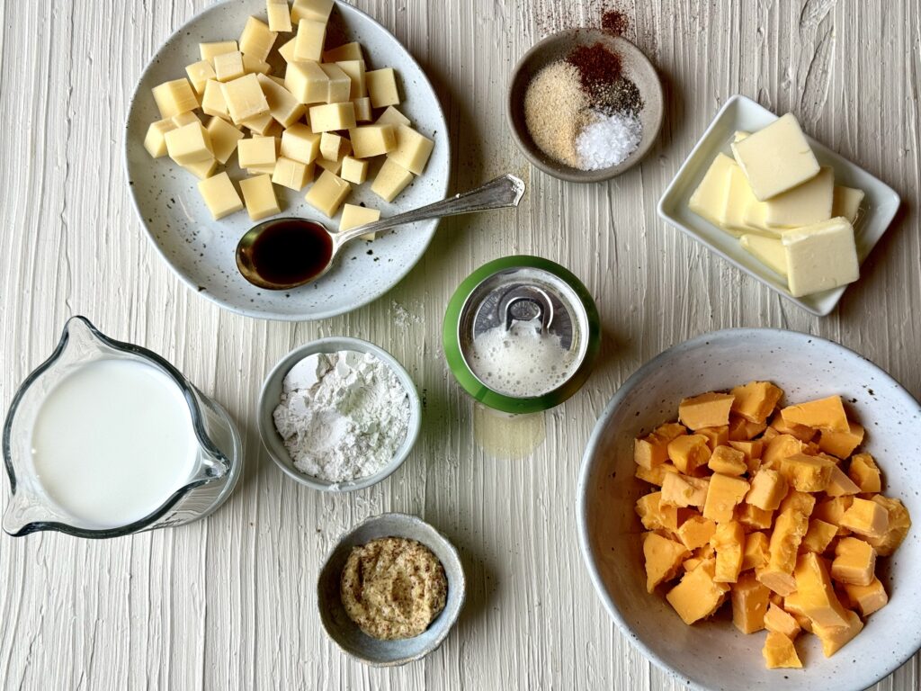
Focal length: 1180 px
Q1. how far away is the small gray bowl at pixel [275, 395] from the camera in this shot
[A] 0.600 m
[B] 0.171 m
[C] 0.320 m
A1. A

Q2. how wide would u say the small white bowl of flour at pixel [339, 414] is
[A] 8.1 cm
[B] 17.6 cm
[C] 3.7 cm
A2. A

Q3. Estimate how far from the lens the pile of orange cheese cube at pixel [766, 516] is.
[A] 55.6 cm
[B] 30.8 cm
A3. A

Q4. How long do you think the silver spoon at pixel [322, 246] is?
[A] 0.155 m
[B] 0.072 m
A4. A

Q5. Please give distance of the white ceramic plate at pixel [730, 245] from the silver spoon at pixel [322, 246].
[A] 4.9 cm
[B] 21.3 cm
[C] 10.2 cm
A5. B

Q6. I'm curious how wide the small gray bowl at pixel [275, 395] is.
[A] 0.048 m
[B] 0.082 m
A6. B

